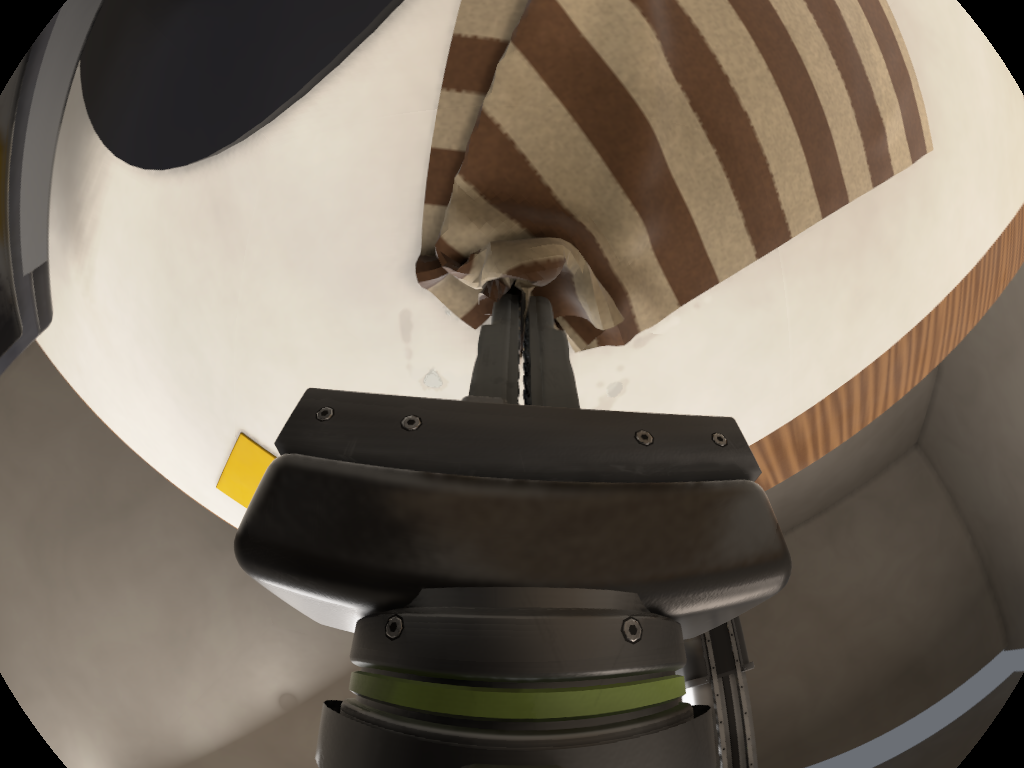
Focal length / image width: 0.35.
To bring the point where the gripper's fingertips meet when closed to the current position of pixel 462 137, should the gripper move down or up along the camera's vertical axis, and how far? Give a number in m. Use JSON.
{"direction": "up", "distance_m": 0.065}

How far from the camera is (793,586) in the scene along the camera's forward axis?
1754 mm

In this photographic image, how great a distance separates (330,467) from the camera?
0.198 feet

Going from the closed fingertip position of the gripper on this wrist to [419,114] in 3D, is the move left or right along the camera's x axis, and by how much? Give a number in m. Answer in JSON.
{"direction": "left", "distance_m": 0.041}

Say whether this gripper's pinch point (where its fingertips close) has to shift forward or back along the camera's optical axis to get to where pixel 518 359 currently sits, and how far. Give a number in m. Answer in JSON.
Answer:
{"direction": "back", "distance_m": 0.042}

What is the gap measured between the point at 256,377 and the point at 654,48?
0.918 feet

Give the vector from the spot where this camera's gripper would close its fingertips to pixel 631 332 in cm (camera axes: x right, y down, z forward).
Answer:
(5.3, 0.8, 0.1)

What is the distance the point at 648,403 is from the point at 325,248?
0.197 meters

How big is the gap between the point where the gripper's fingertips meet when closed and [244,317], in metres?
0.164

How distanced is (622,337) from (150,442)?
1.662 ft

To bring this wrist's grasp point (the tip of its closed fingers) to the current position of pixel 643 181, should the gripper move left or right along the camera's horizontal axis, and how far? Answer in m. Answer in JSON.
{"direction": "right", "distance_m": 0.049}

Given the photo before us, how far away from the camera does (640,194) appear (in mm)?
124

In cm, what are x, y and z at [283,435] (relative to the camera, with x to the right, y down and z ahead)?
(-5.0, 1.1, 6.5)

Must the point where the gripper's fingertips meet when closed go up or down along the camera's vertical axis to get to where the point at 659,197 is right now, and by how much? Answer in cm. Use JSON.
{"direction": "up", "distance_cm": 4.7}

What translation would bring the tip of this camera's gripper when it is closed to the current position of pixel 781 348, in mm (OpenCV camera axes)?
(162, 10, 13)

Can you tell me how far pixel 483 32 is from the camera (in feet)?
0.283

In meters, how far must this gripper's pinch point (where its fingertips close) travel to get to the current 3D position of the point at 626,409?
0.092

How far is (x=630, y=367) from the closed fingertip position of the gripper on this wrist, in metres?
0.070

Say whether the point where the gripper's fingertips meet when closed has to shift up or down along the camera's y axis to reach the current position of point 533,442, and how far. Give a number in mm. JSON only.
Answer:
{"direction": "down", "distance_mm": 44}

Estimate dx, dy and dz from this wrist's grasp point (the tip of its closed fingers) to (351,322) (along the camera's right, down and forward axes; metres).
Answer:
(-0.089, 0.000, 0.010)
